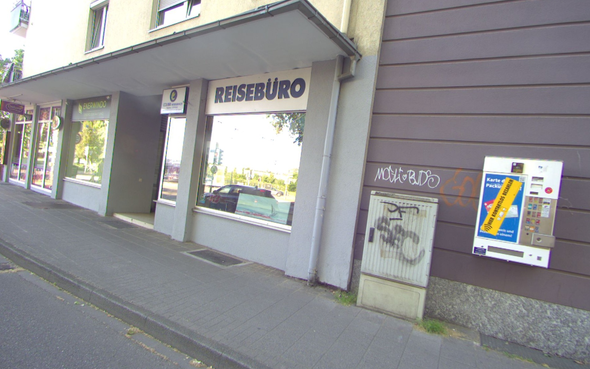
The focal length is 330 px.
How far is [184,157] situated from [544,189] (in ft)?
19.0

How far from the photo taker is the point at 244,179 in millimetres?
10229

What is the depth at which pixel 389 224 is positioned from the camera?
12.7 feet

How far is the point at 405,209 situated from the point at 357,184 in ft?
2.49

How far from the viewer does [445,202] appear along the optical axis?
3.90m

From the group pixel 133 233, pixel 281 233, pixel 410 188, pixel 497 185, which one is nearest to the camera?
pixel 497 185

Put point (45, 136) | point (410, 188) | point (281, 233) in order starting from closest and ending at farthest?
point (410, 188) → point (281, 233) → point (45, 136)

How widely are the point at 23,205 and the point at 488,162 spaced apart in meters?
10.6

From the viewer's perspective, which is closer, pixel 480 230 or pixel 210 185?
pixel 480 230

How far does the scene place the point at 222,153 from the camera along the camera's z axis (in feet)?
20.7

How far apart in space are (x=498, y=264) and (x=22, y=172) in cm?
1643

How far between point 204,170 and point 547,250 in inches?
218

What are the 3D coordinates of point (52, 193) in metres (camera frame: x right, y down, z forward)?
(-8.05, 0.28, 10.68)

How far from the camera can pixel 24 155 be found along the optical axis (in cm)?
1343

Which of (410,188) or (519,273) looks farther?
(410,188)

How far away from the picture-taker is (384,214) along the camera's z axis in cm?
391

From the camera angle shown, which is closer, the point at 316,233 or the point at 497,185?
the point at 497,185

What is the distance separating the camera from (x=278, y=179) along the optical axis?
9.86 metres

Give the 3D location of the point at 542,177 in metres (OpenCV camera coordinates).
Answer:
(2.48, -0.06, 3.31)

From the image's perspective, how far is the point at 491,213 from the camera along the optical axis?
3.46 m

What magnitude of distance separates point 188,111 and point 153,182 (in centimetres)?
359

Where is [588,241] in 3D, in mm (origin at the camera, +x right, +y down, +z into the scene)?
(2941, 551, 3301)

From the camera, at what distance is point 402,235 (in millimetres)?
3815
